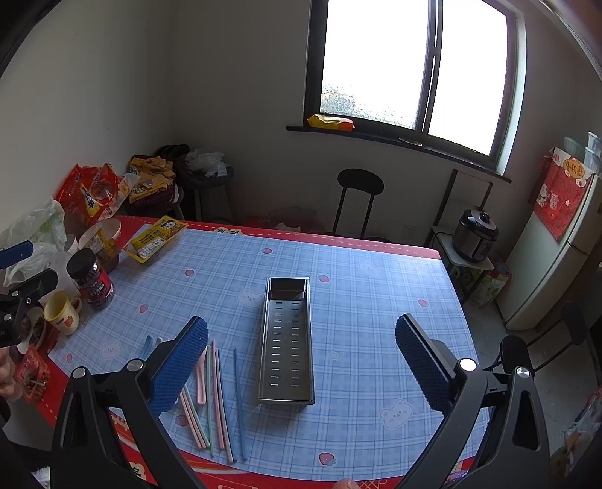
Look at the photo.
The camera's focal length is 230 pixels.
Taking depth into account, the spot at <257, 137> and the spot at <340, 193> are 60.8 centimeters apart.
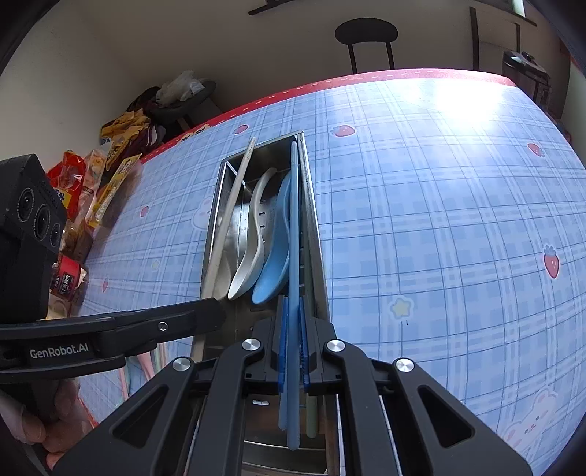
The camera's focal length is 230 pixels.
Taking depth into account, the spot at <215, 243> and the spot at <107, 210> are 39.6 centimeters apart.
